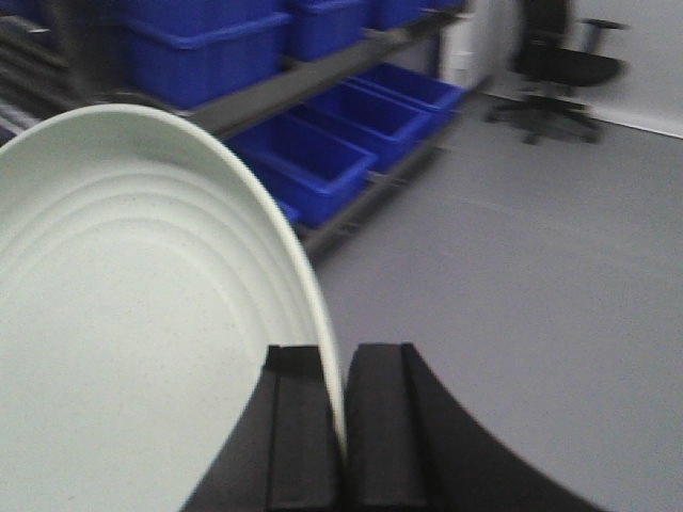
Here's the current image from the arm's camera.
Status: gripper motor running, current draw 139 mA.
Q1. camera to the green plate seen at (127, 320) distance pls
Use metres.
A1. Around 0.17 m

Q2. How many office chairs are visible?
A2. There is one office chair visible.

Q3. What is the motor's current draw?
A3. The motor's current draw is 139 mA.

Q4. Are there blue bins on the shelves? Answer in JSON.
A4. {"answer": "yes"}

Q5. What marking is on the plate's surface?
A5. The plate has faint, curved concentric ridges.

